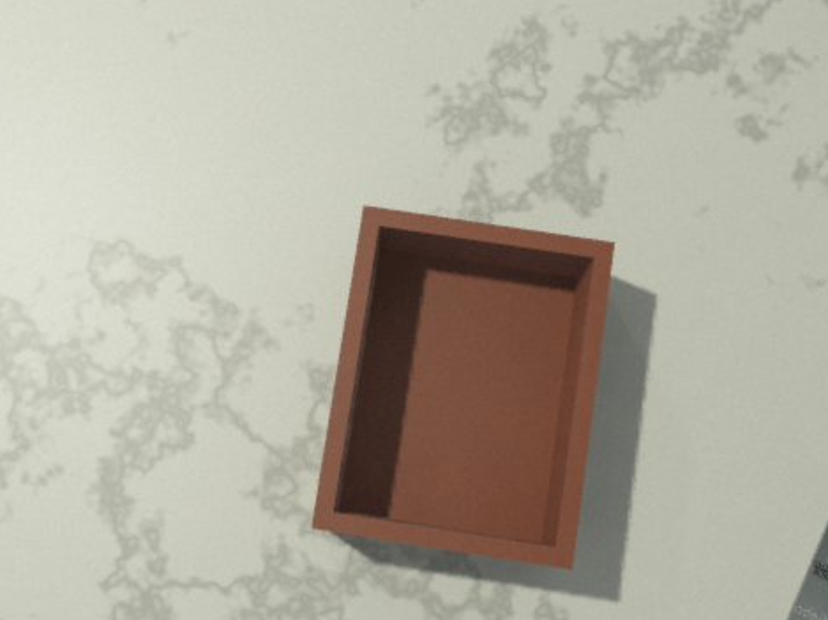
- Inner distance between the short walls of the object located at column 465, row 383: 13.3cm
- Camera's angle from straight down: 11°
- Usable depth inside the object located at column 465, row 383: 4.1cm
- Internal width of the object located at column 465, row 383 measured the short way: 10.0cm
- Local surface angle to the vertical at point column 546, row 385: 90°
